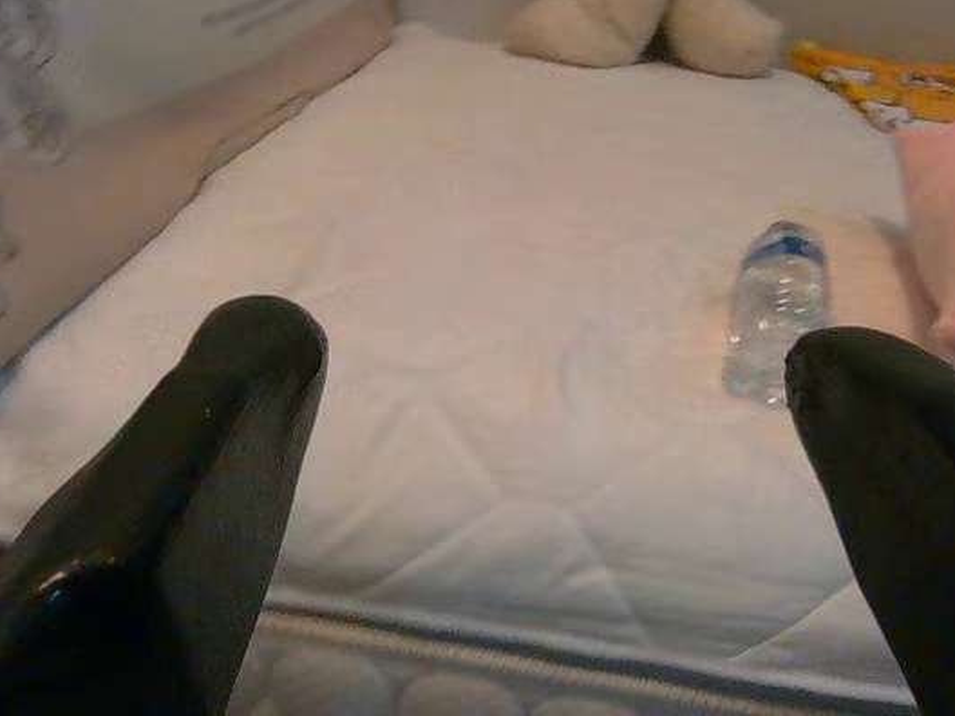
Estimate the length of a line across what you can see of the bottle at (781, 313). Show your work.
Physical size ≈ 6.5 cm
Edge pixels: (731, 308), (830, 319)
Apparent size = √((830 - 731)² + (319 - 308)²) = 100 px
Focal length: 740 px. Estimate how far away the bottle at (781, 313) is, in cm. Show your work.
Depth = focal length · physical size / apparent size = 740 · 6.5 / 100 = 48.1 cm
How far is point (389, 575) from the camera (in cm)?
37.0
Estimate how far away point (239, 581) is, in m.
0.076
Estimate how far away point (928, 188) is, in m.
0.569
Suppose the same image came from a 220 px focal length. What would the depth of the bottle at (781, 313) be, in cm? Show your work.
Depth = focal length · physical size / apparent size = 220 · 6.5 / 100 = 14.3 cm
